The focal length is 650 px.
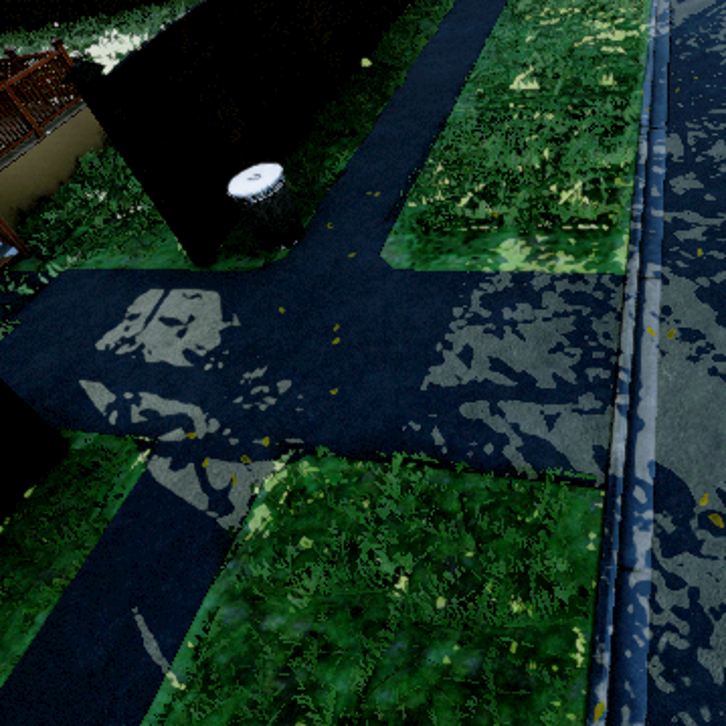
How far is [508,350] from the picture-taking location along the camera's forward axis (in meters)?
5.80

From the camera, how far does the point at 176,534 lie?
18.9 feet

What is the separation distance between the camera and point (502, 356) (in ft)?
18.9

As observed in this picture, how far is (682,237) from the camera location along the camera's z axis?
6002 mm

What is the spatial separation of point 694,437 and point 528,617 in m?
1.77

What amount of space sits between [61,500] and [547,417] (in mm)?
4320

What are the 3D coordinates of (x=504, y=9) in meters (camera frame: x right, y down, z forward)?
(2.68, -6.79, 11.29)

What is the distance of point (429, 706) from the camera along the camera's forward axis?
13.8 ft

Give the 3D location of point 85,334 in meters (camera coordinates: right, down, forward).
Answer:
(-3.09, -0.40, 8.06)

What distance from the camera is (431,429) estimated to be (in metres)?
5.52

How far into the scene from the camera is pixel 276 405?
6.32 m

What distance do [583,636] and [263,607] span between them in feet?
7.29

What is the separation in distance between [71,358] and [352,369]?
3430 millimetres

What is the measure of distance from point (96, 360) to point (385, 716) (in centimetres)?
500

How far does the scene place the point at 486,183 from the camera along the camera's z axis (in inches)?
300

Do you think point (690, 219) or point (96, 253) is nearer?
point (690, 219)

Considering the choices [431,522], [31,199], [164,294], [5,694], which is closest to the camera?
[431,522]

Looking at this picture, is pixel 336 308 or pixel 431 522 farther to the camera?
pixel 336 308

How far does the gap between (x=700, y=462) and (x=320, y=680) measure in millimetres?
2947

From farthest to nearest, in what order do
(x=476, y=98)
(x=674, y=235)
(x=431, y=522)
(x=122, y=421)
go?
1. (x=476, y=98)
2. (x=122, y=421)
3. (x=674, y=235)
4. (x=431, y=522)

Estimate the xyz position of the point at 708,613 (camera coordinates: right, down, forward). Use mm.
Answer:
(2125, 1518, 3951)

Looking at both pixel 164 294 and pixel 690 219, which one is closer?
pixel 690 219

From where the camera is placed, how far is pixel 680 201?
20.8ft
